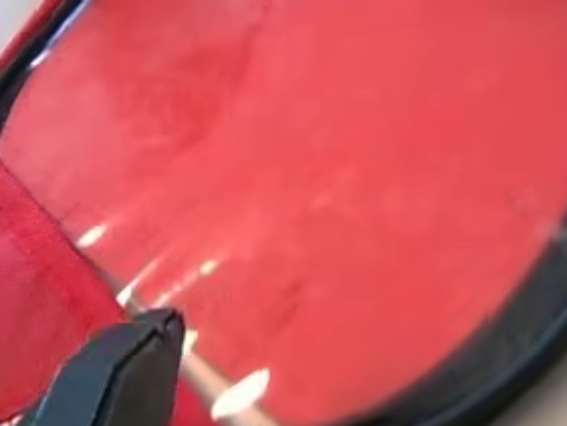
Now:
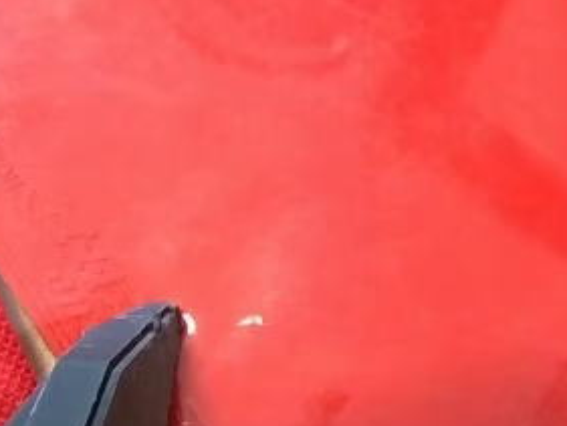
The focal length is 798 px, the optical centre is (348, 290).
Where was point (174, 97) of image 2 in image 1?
[186, 158]
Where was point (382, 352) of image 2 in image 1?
[335, 253]
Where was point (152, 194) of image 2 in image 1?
[186, 213]
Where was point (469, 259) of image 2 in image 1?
[375, 183]
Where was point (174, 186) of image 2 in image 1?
[197, 205]
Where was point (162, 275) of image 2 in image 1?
[202, 254]
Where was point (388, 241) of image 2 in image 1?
[324, 190]
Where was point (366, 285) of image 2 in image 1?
[317, 219]
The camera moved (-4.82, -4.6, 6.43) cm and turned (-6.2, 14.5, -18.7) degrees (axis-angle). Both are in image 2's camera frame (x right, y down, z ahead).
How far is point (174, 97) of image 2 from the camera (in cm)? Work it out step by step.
Same point in image 1: (186, 158)
Lens distortion: small
Without the rotation = (186, 158) rotated by (6.2, -14.5, 18.7) degrees = (29, -32)
Disparity in x = 29 − 174 = -145 px
Pixels from centre = 29 − 348 = -319 px
Depth = (focal length × move right − pixels from centre × move ahead) ÷ disparity = (798 × (-4.82) − (-319) × 6.43) ÷ (-145) = (-3846.36 − (-2051.17)) ÷ (-145) = -1795.19 ÷ (-145) = 12.4 cm
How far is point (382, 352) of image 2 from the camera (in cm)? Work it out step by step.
Same point in image 1: (335, 253)
Lens distortion: small
Without the rotation = (335, 253) rotated by (6.2, -14.5, 18.7) degrees = (158, 128)
Disparity in x = 158 − 382 = -224 px
Pixels from centre = 158 − 348 = -190 px
Depth = (focal length × move right − pixels from centre × move ahead) ÷ disparity = (798 × (-4.82) − (-190) × 6.43) ÷ (-224) = (-3846.36 − (-1221.7)) ÷ (-224) = -2624.66 ÷ (-224) = 11.7 cm
